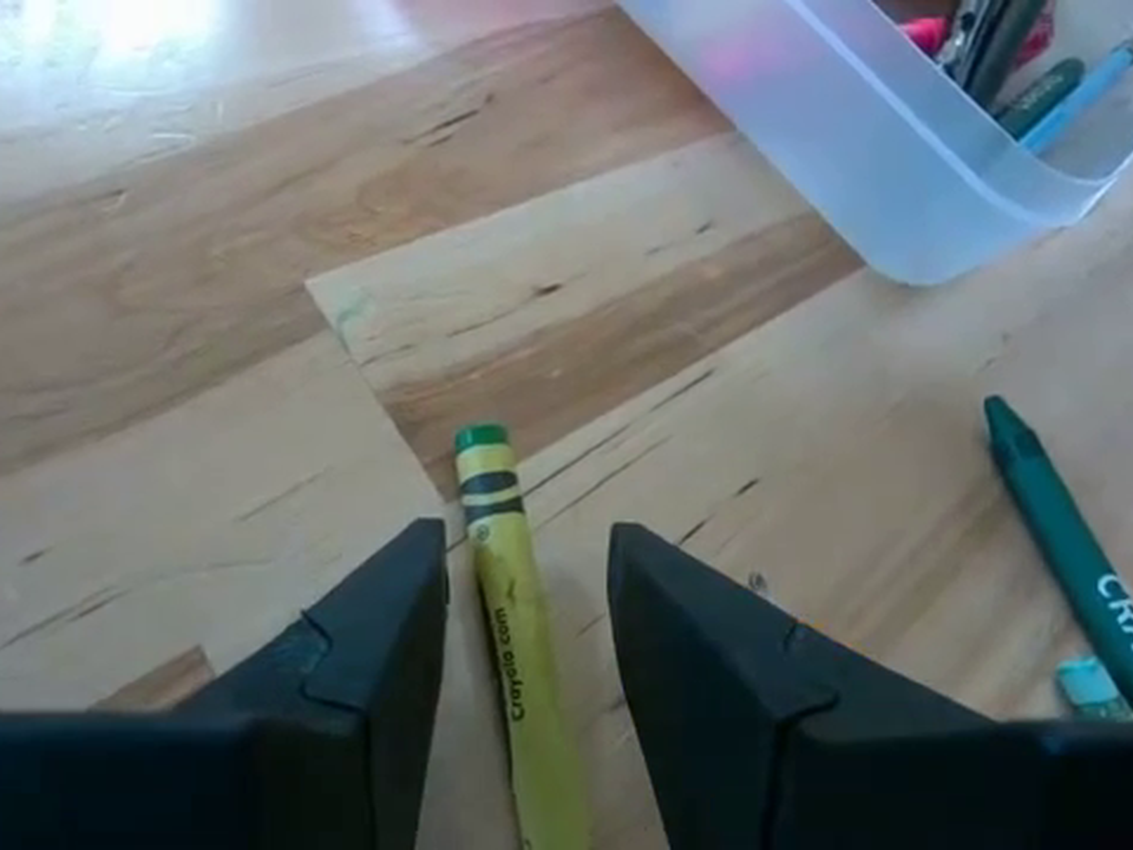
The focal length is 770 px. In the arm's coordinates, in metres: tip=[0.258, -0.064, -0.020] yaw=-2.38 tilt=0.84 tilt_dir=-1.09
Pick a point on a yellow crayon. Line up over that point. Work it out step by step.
Yellow crayon: pixel (508, 603)
Going straight down, the gripper lands at: (532, 565)
Offset right in the image ~ -0.005 m
Offset up in the image ~ -0.007 m
Image right, in the arm's axes = (cos(yaw), sin(yaw)) = (cos(-2.38), sin(-2.38)) = (-0.724, -0.690)
Image up, in the arm's axes = (-sin(yaw), cos(yaw)) = (0.690, -0.724)
Move = offset right * image right + offset up * image up = -0.005 * (-0.724, -0.690) + (-0.007) * (0.690, -0.724) = (-0.001, 0.009) m
Target = tip + move = (0.258, -0.064) + (-0.001, 0.009) = (0.257, -0.055) m
Length of the move = sqrt((-0.001)**2 + 0.009**2) = 0.009 m
Lined up before moving (within 0.02 m)? 0.009 < 0.02, so yes
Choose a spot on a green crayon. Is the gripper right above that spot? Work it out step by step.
Green crayon: pixel (1058, 530)
Going straight down, the gripper lands at: (532, 565)
Offset right in the image ~ 0.090 m
Offset up in the image ~ 0.011 m
Image right, in the arm's axes = (cos(yaw), sin(yaw)) = (cos(-2.38), sin(-2.38)) = (-0.724, -0.690)
Image up, in the arm's axes = (-sin(yaw), cos(yaw)) = (0.690, -0.724)
Move = offset right * image right + offset up * image up = 0.090 * (-0.724, -0.690) + 0.011 * (0.690, -0.724) = (-0.058, -0.070) m
Target = tip + move = (0.258, -0.064) + (-0.058, -0.070) = (0.200, -0.134) m
Length of the move = sqrt((-0.058)**2 + (-0.070)**2) = 0.091 m
Lined up (within 0.02 m)? 0.091 >= 0.02, so no
